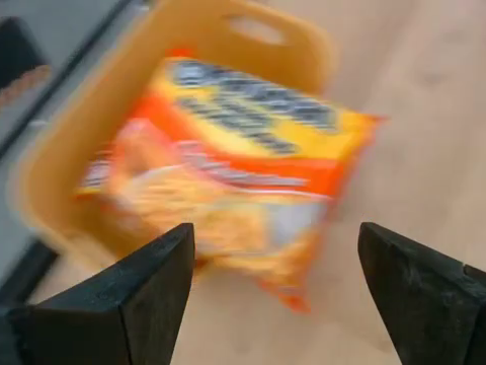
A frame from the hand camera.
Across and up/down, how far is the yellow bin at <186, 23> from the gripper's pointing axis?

The in-plane displacement from the gripper axis to the yellow bin at <186, 23> amounts to 5.9 cm to the left and 8.7 cm up.

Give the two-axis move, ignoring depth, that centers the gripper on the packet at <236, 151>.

The move is 1.7 cm to the left and 1.4 cm up.

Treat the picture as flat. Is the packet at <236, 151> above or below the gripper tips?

The packet at <236, 151> appears above the gripper tips in the picture.

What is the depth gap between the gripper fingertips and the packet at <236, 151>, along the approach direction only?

7.0 cm.

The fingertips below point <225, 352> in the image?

No.

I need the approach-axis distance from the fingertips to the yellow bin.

That'd be 18.4 cm.

